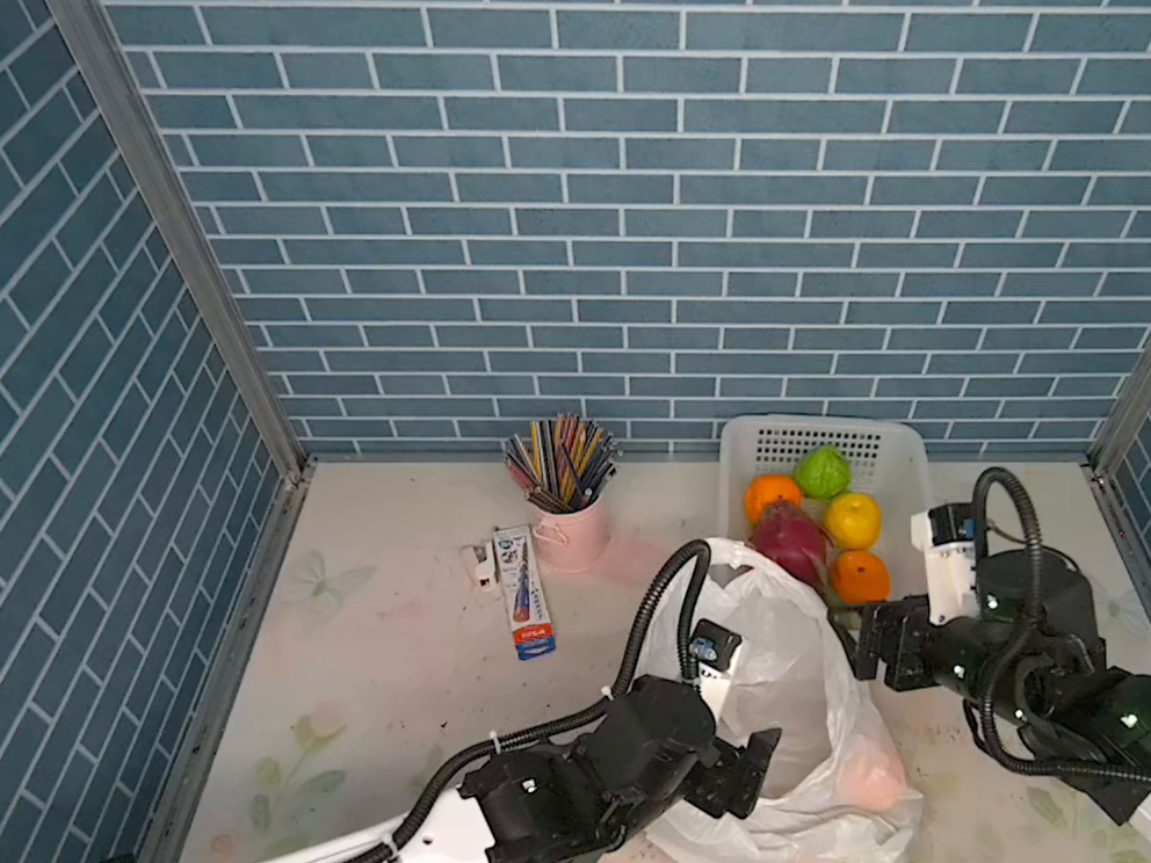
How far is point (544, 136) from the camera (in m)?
0.91
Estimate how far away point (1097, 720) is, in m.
0.52
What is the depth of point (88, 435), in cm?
83.7
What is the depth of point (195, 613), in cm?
102.3
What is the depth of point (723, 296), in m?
1.06
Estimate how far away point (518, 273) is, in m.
1.04
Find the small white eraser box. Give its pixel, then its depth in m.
(480, 568), 1.080 m
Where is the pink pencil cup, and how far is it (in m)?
(573, 541), 1.050 m
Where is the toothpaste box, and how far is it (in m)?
(522, 582), 1.079 m
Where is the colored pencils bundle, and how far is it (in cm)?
(560, 463), 105.5 cm
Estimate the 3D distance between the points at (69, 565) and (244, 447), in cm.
38.1
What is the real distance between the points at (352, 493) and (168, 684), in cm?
35.3
